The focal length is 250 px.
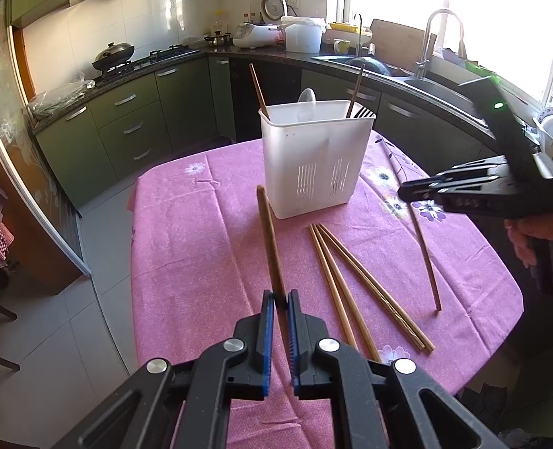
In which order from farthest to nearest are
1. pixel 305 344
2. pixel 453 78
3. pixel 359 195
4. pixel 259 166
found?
pixel 453 78 → pixel 259 166 → pixel 359 195 → pixel 305 344

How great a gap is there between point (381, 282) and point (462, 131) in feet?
2.12

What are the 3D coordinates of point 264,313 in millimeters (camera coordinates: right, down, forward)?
(-5, 37, 98)

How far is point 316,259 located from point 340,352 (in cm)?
25.2

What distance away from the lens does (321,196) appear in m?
0.36

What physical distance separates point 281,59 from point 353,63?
0.34 meters

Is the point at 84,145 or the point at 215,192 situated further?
the point at 84,145

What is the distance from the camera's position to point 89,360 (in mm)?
775

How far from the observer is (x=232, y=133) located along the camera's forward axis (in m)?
1.73

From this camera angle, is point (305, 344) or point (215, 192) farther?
point (215, 192)

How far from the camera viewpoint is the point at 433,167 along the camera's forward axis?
73.2cm

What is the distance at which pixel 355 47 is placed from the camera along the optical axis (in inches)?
43.09

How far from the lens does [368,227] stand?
0.36 meters

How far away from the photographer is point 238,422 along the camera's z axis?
0.613 ft

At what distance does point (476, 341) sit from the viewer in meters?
0.22

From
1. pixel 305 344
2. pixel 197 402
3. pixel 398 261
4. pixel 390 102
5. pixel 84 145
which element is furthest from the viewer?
pixel 84 145

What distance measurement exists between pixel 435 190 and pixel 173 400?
23.4 cm

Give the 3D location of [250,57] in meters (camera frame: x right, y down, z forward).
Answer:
(-0.142, -0.908, 1.102)

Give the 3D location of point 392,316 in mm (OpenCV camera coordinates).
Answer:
(143, 113, 263)

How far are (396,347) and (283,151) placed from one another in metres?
0.27

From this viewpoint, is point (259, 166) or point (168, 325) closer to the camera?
point (168, 325)

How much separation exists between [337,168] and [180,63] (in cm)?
157.4

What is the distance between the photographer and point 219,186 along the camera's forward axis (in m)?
0.43
